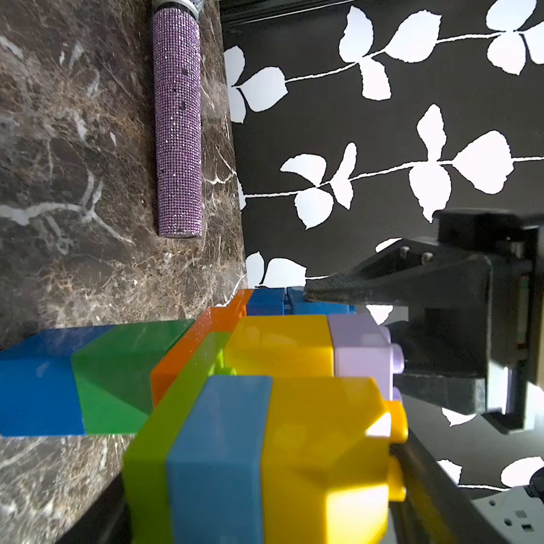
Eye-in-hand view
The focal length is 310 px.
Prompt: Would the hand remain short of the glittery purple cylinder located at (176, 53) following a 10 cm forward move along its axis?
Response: yep

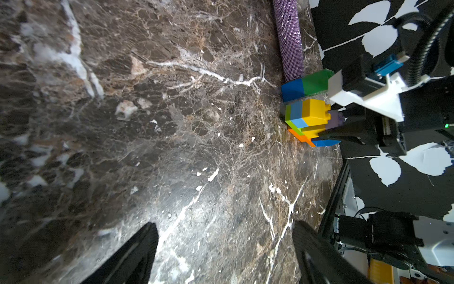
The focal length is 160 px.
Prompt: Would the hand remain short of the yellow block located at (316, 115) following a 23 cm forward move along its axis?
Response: nope

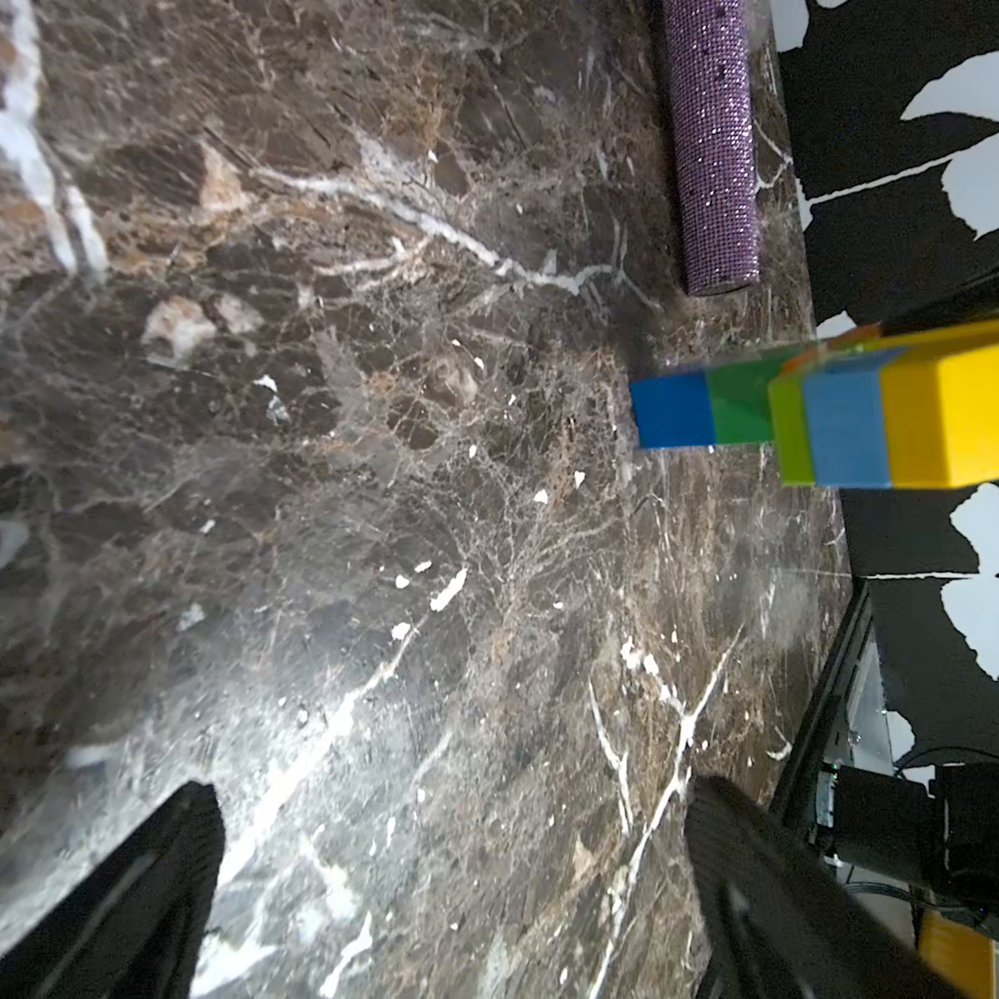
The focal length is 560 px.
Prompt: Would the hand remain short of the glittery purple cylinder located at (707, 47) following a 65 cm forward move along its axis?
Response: nope

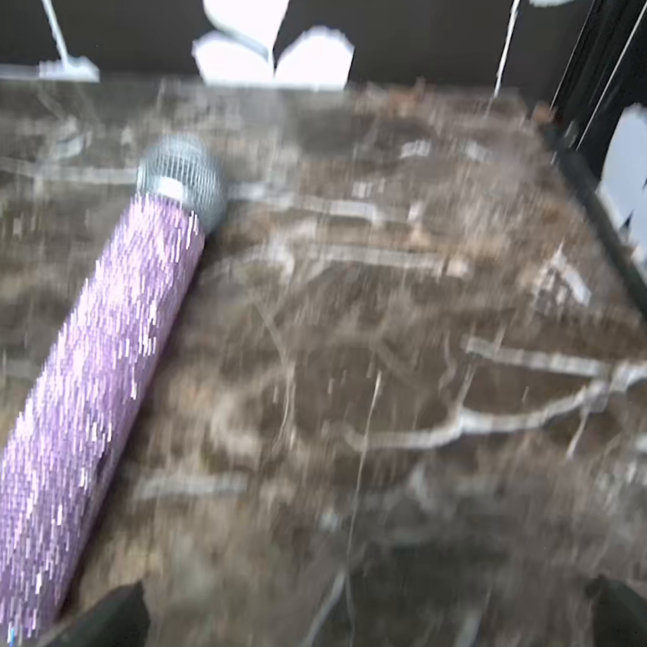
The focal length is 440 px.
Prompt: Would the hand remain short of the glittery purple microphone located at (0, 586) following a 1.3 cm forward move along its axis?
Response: yep

